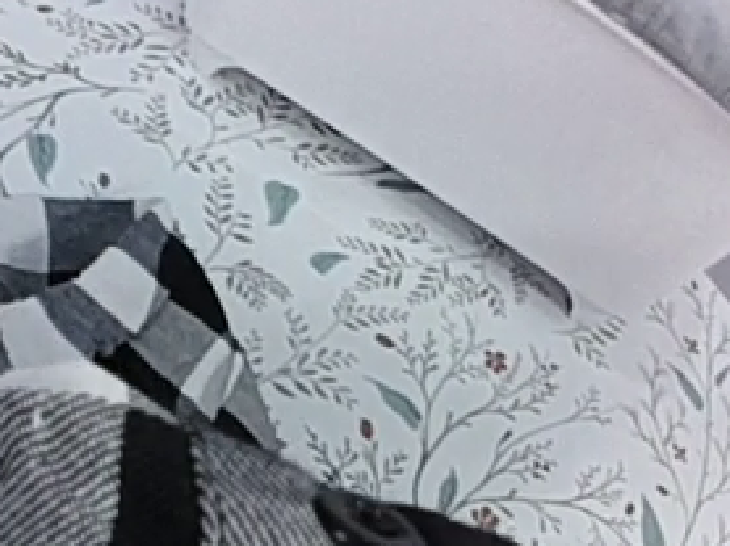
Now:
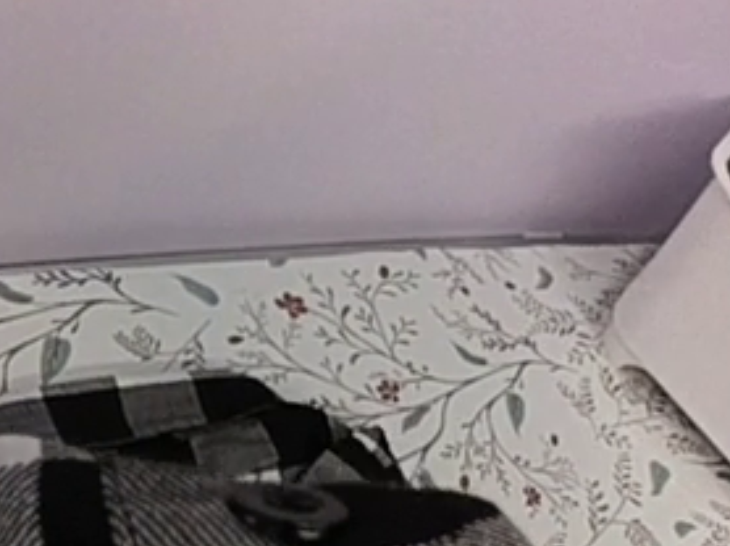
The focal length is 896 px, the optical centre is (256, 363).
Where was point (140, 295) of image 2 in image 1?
out of view
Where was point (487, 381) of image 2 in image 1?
out of view
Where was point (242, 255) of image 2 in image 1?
out of view
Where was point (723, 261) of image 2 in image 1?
out of view
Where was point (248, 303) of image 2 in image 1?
out of view
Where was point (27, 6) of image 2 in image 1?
out of view
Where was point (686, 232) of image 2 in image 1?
out of view
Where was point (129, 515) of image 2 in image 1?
on the gripper
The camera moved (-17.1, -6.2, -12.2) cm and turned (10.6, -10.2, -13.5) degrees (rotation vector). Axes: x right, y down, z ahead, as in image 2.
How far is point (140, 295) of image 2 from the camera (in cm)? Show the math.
In image 1: out of view, so can't triangulate
Depth ≈ 48.9 cm
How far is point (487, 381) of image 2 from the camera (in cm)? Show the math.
In image 1: out of view, so can't triangulate
Depth ≈ 54.7 cm
